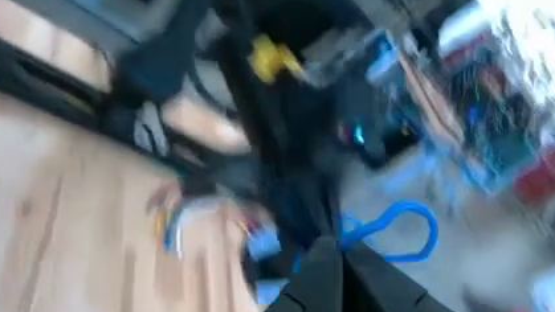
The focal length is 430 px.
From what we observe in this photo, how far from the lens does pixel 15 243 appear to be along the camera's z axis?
44.5 cm

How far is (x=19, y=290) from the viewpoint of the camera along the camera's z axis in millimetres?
421

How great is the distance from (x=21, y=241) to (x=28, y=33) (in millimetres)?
322

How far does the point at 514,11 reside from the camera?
3.801m

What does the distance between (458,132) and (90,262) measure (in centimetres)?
348.2

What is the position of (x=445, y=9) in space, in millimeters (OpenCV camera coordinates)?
(1581, -1370, 3978)

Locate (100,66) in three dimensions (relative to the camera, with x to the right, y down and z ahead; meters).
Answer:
(-0.274, -0.138, 0.681)

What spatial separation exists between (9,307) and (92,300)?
0.079 metres

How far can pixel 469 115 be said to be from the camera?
379.4cm

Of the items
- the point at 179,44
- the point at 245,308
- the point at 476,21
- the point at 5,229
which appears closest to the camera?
the point at 5,229

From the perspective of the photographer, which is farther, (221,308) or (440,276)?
(440,276)

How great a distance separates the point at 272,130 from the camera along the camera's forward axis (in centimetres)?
30.5

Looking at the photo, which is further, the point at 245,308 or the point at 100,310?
the point at 245,308

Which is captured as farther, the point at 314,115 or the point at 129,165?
the point at 129,165

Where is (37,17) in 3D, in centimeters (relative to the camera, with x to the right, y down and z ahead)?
(-35.2, -20.3, 65.3)

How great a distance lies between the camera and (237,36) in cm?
33.5

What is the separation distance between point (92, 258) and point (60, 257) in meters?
0.035

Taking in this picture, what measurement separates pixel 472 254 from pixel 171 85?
4.207 meters

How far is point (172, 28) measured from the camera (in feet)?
1.821

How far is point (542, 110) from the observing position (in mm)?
3670

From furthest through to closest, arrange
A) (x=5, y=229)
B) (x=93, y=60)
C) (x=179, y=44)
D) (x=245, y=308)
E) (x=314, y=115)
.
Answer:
(x=93, y=60) > (x=245, y=308) > (x=179, y=44) > (x=5, y=229) > (x=314, y=115)

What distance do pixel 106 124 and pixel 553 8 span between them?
4.241m

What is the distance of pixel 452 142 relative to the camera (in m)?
3.317
